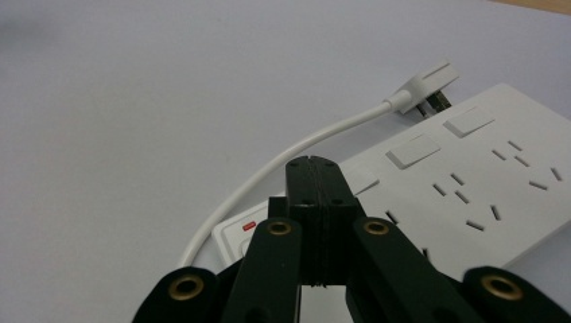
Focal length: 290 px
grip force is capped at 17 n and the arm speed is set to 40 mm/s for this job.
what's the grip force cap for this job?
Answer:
the grip force is capped at 17 n.
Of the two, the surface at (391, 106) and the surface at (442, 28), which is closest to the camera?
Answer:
the surface at (391, 106)
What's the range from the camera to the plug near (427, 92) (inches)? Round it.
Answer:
8 inches
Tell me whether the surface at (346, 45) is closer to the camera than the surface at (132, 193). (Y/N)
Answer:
N
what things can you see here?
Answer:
a white power strip, its cord and plug, a pale surface and a black gripper.
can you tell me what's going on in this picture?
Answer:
a black gripper is held over a white power strip lying on a pale surface, with the strip's cord curving around to its plug.
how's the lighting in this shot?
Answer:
a bit dim but even
